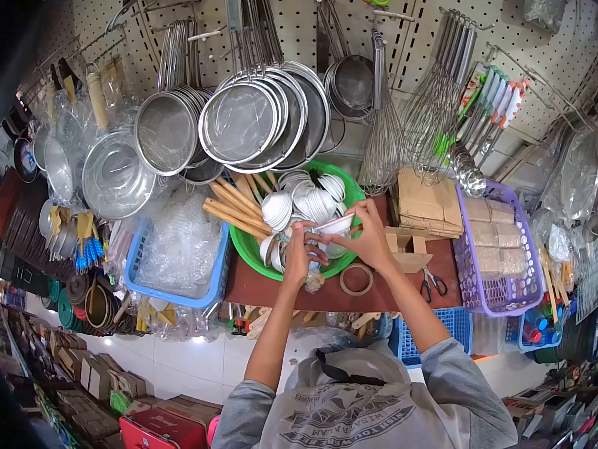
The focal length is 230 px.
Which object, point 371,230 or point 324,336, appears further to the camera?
point 324,336

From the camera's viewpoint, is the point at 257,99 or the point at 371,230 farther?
the point at 371,230

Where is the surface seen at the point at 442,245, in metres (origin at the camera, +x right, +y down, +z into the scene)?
(0.458, 0.068, 0.634)

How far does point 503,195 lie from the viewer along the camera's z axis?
1.950 ft

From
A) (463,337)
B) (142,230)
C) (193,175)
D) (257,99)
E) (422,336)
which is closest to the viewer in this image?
(257,99)

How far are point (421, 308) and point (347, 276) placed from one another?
0.27 metres

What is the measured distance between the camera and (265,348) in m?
0.38

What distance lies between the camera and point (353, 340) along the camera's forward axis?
85.7 centimetres

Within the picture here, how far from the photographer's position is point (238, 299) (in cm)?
62.4

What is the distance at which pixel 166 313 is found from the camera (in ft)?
2.79

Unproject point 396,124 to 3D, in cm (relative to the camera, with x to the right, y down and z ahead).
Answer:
(21.0, -22.3, 44.2)

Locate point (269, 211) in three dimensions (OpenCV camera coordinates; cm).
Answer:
(-7.0, -3.0, 54.4)

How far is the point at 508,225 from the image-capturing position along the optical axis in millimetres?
536

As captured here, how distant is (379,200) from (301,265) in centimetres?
41.3

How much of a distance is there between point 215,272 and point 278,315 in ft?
0.62

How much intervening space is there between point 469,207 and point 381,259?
42.6 centimetres

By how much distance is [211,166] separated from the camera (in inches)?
19.04

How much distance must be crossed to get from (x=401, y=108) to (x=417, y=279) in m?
0.47

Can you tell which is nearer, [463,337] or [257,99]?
[257,99]

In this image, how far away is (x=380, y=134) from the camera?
1.578ft

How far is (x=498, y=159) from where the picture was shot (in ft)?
1.78

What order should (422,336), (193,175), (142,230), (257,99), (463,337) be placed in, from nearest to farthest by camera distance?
(257,99) < (422,336) < (193,175) < (142,230) < (463,337)

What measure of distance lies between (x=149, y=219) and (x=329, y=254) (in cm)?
53.8
